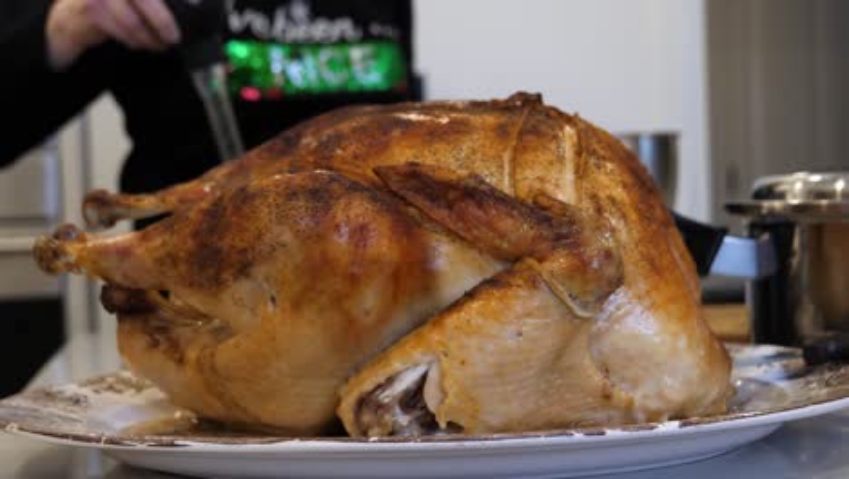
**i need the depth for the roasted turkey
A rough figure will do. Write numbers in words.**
ninety-four centimetres

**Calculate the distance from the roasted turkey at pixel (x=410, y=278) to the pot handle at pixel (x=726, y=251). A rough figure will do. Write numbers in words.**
thirty-six centimetres

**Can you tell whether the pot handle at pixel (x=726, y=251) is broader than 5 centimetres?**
no

